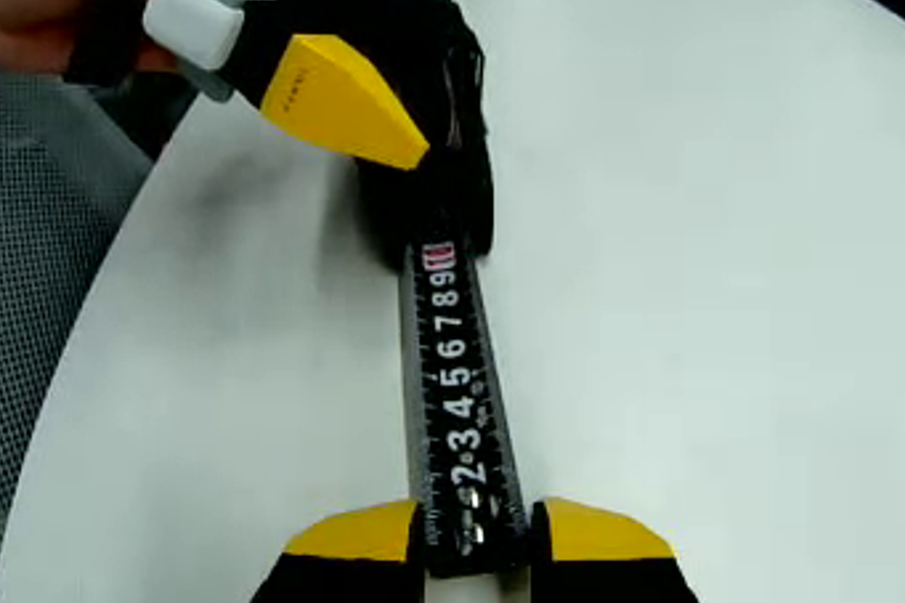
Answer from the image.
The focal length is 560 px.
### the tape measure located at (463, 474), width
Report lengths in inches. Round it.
The tape measure located at (463, 474) measures 1 inch across.

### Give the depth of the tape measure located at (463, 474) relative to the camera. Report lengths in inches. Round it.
In this image, the depth of the tape measure located at (463, 474) is roughly 5 inches.

